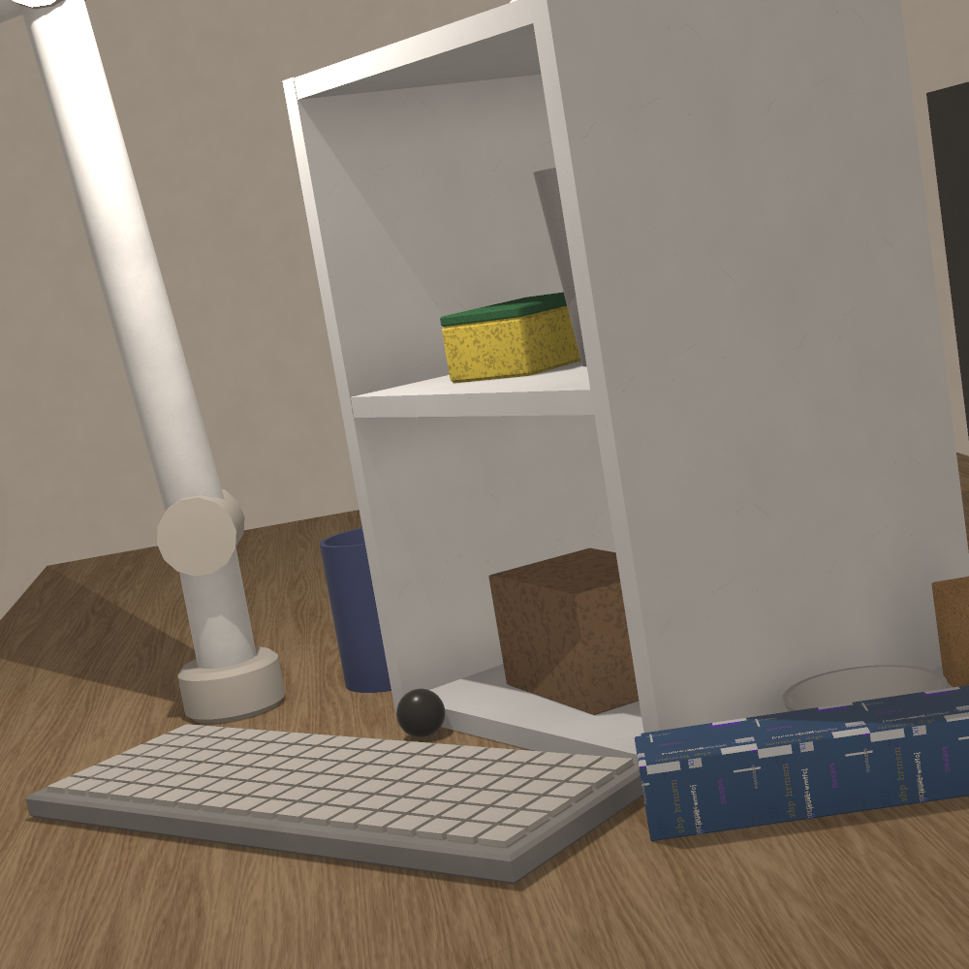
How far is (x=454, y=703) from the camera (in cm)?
102.8

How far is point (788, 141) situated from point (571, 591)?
276 millimetres

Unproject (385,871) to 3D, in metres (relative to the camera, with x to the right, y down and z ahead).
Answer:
(-0.048, 0.187, 0.808)

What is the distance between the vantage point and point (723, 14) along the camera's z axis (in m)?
0.87

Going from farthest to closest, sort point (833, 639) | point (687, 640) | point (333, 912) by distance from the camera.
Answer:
point (833, 639)
point (687, 640)
point (333, 912)

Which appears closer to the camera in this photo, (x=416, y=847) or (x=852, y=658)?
(x=416, y=847)

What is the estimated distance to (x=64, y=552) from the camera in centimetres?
351.9

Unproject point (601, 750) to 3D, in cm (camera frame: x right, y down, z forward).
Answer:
(6.3, 14.3, 90.1)

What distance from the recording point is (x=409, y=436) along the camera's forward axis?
105.5cm

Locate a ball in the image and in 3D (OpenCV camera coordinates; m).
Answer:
(421, 712), at (-0.038, 0.136, 1.000)

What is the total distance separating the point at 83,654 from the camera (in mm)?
1412

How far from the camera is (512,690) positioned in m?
1.04

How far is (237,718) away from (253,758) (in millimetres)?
157

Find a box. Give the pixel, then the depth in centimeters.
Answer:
[566, 631], 96.3 centimeters

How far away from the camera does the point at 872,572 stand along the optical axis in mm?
946

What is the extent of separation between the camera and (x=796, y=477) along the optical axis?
0.91 metres

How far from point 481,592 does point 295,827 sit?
0.915 ft

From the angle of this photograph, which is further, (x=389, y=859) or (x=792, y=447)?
(x=792, y=447)

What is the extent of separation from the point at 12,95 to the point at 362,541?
249.9 centimetres
